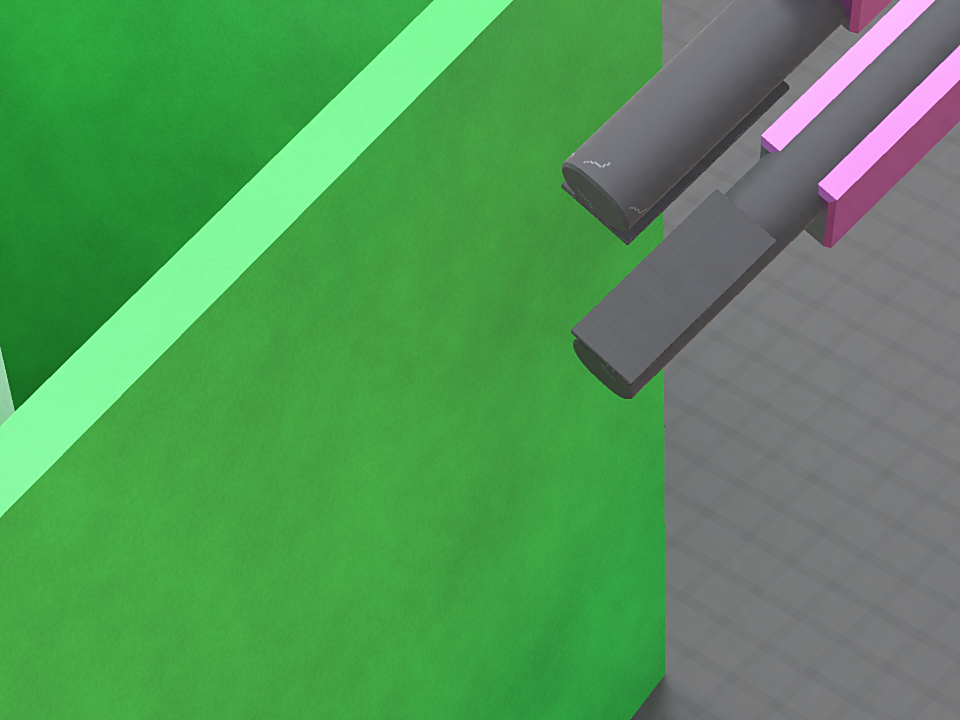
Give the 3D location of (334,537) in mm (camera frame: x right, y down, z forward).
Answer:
(-25, 31, 600)

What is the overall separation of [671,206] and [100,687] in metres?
0.370

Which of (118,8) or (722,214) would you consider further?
(118,8)

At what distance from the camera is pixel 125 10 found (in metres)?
0.711

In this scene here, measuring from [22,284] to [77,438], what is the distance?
0.931ft

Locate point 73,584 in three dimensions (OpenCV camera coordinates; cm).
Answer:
(-6.2, 3.4, 52.7)

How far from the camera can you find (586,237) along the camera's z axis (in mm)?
650

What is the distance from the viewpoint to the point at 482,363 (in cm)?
62.9

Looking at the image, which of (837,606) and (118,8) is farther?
(837,606)

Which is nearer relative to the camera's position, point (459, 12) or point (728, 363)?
point (459, 12)

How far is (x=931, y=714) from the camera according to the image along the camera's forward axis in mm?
757

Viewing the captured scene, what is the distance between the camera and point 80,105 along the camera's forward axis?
73.9 cm

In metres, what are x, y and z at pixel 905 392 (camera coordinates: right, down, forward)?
(0.103, 0.008, 0.833)

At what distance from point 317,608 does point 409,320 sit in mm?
53

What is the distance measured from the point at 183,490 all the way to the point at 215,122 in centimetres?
18.4

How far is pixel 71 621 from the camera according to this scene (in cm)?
53.1

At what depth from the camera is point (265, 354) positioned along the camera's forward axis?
21.87 inches

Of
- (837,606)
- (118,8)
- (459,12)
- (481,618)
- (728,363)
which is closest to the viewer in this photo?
(459,12)

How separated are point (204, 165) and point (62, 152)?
0.041m

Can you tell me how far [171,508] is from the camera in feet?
1.791

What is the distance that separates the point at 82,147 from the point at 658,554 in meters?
0.152

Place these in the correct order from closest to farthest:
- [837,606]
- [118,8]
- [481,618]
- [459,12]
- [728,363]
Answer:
[459,12] → [481,618] → [118,8] → [837,606] → [728,363]

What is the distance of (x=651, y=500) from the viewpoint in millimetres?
726
